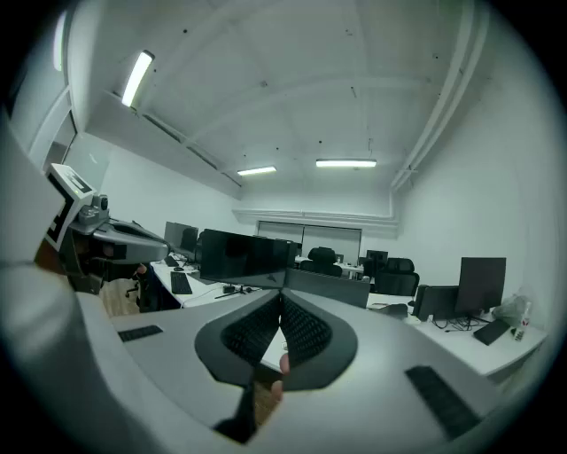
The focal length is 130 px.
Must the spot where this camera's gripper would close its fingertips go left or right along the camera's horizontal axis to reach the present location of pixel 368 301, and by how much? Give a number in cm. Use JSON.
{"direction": "right", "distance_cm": 74.3}

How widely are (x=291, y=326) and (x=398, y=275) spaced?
1808 mm

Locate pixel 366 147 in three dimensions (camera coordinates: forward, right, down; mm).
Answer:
(2477, 1837, -1708)

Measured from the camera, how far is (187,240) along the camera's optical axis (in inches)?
59.93

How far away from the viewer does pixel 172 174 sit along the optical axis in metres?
2.792

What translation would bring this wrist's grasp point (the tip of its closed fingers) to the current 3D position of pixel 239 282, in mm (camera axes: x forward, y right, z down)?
(790, -315, 370)

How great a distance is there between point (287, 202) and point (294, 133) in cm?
211.9

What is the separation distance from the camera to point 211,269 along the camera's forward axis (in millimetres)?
864

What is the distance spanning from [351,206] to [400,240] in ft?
5.244

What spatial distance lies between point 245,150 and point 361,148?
2977mm

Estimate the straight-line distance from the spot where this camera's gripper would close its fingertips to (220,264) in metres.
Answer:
0.923

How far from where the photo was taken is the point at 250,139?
2.974 metres

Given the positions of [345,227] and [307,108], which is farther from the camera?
[345,227]

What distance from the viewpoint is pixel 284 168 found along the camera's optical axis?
3959mm

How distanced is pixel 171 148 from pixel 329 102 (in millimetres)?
3861

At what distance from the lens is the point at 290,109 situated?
2034mm

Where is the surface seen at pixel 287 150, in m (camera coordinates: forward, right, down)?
(3.191, 0.086, -1.899)

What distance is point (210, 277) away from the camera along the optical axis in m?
0.859

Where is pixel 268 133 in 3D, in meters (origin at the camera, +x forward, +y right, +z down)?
(2.718, -0.350, -2.077)

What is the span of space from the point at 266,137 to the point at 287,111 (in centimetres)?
93.0

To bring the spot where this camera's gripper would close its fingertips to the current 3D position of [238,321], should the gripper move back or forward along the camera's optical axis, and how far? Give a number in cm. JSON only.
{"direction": "back", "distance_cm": 4.8}

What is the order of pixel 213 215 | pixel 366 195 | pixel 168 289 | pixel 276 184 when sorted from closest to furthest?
pixel 168 289
pixel 366 195
pixel 213 215
pixel 276 184

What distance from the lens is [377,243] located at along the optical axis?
129.63 inches

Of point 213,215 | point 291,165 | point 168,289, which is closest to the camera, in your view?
point 168,289

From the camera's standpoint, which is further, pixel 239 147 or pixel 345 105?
pixel 239 147

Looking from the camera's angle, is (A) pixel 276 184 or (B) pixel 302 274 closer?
(B) pixel 302 274

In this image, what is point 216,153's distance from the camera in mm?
3628
